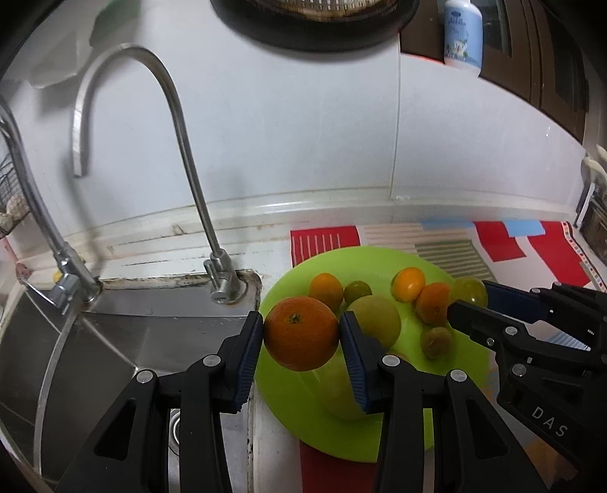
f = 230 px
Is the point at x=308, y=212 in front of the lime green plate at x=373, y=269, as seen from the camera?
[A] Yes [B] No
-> B
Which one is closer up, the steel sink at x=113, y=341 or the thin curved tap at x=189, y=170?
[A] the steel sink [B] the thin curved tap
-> B
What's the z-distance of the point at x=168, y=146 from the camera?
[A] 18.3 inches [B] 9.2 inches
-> B
